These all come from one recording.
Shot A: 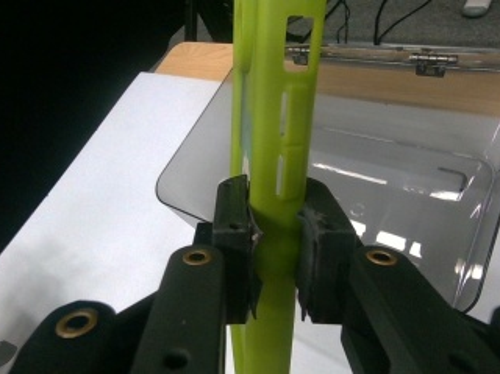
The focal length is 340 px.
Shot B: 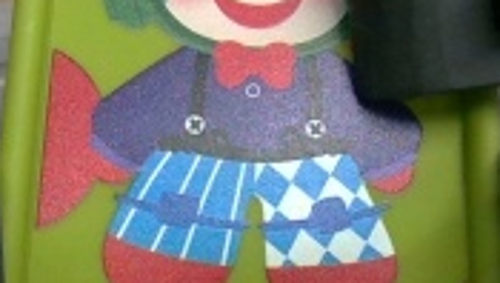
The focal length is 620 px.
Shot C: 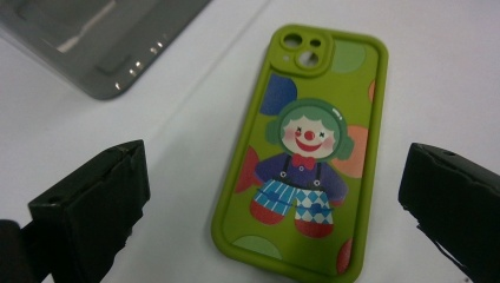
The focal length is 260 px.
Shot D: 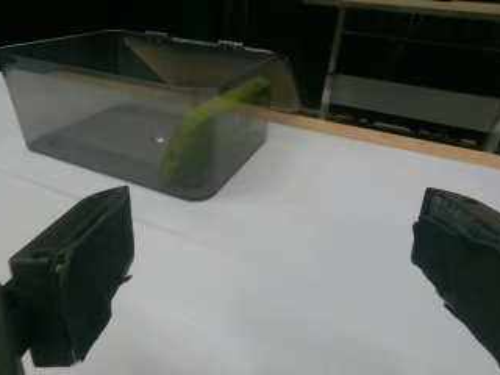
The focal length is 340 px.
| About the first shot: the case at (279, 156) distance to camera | 8.4 cm. |
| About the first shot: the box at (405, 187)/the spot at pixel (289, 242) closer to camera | The spot at pixel (289, 242). |
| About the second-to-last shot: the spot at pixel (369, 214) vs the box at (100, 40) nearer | The spot at pixel (369, 214). |
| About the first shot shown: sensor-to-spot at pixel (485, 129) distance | 28.9 cm. |
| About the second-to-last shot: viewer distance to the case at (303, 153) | 14.1 cm. |
